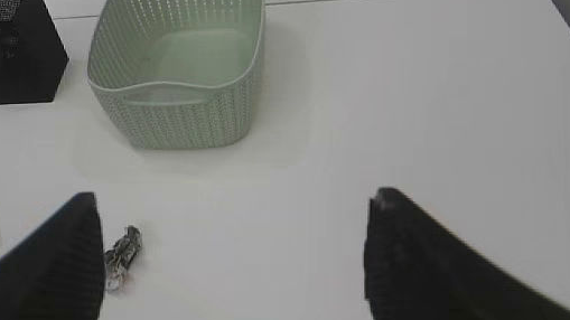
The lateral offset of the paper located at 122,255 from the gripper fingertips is 8 centimetres left.
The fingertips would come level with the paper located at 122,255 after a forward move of 24 centimetres.
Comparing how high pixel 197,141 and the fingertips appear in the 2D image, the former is higher.
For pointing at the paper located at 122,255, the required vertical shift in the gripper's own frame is down.
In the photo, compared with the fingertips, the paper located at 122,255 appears lower.
